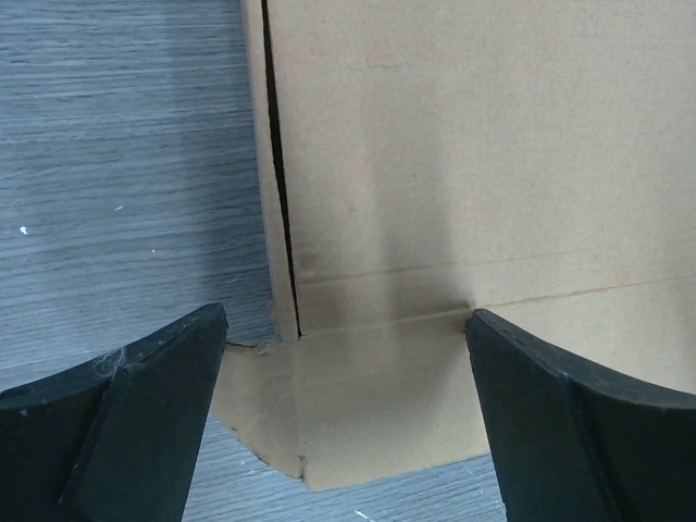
Q1. Does the end effector need a leftward or rightward shift to align with the box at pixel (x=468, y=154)?
A1. Right

Q2. What advance is still needed to bring the fingertips level with the box (millimeters)? Roughly is fine.
A2. 34 millimetres

